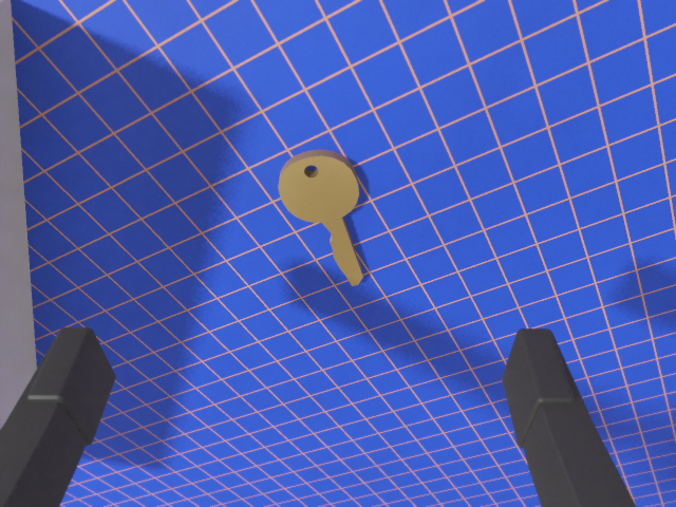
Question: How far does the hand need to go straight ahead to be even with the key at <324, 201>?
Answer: 0.048 meters

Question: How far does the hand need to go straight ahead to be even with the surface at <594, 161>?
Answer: 0.052 meters

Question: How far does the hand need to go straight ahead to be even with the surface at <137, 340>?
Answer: 0.048 meters

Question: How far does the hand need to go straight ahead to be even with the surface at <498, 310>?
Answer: 0.050 meters

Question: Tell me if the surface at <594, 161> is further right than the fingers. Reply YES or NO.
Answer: YES

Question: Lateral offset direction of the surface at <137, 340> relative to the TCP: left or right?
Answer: left

